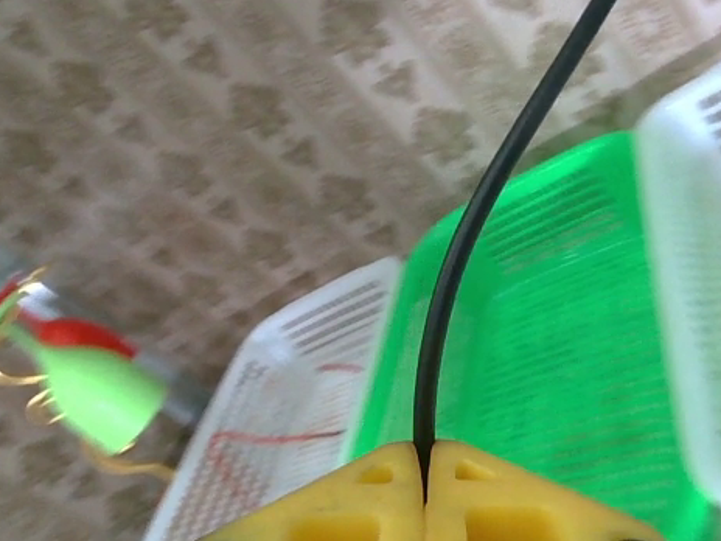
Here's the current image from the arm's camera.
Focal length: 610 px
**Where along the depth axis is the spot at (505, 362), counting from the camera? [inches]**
Approximately 21.8in

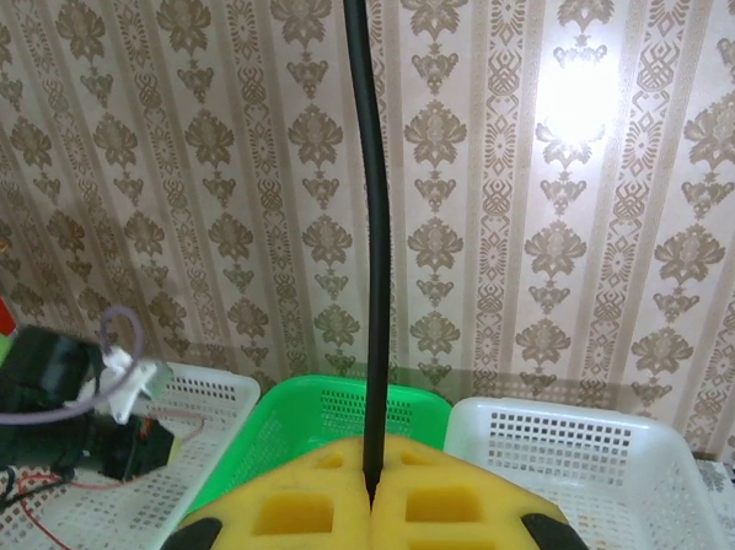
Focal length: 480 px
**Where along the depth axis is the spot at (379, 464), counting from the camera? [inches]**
Approximately 3.0in

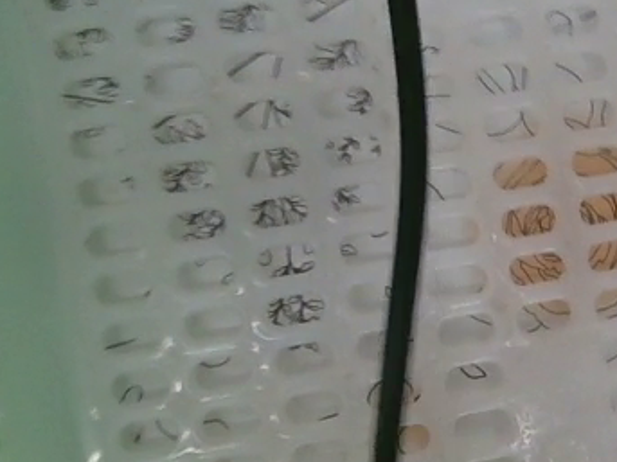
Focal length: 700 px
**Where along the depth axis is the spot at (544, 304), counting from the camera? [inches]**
Approximately 5.2in

